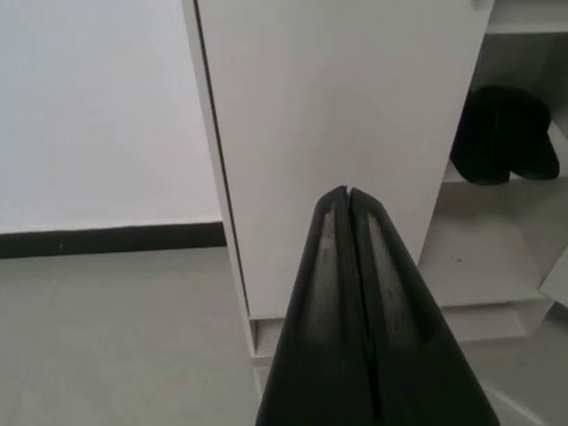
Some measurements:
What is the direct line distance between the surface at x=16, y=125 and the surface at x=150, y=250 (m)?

0.346 m

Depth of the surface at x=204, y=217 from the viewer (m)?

0.943 m

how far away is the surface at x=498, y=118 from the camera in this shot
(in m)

0.670 m

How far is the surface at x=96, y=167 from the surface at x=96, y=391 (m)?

0.390 m

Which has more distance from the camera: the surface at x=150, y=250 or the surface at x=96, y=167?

the surface at x=150, y=250

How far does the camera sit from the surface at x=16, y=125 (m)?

0.778 m

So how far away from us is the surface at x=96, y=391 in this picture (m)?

0.796 m

